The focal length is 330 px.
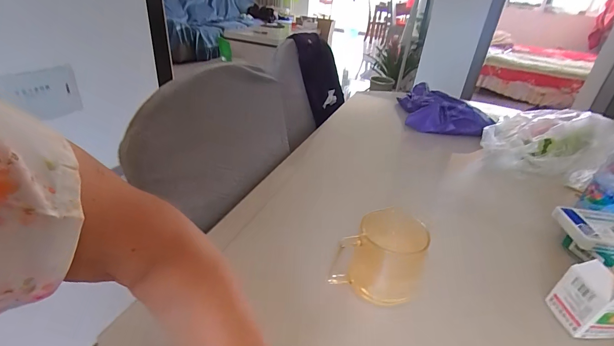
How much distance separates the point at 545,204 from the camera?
0.71 m

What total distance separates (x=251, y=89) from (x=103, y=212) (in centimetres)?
37.9

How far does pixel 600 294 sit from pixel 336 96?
834mm

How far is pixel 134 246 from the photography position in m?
0.24

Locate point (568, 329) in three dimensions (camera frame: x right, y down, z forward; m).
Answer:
(0.304, 0.183, 0.379)

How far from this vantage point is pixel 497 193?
751mm

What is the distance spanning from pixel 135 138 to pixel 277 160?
311 mm

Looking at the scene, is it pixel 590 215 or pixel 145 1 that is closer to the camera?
pixel 590 215

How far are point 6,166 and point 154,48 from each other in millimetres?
2063

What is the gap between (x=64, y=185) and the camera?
201 mm

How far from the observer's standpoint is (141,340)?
372 millimetres

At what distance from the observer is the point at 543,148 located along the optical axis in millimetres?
735

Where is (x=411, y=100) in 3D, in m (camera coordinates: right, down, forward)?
(0.324, -0.226, 1.008)

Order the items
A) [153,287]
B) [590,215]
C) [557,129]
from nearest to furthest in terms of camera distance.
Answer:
[153,287], [590,215], [557,129]

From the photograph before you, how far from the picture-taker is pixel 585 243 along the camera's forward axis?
0.47 m

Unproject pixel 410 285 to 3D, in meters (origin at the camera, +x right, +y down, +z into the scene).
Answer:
(0.119, 0.130, 0.373)

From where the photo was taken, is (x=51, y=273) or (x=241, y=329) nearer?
(x=51, y=273)

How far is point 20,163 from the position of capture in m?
0.17

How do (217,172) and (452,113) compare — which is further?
(452,113)

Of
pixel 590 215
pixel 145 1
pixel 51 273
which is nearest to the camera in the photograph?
pixel 51 273

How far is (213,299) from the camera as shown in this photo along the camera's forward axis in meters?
0.26

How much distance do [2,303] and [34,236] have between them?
0.166 feet

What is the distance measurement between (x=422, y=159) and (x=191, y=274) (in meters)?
0.87
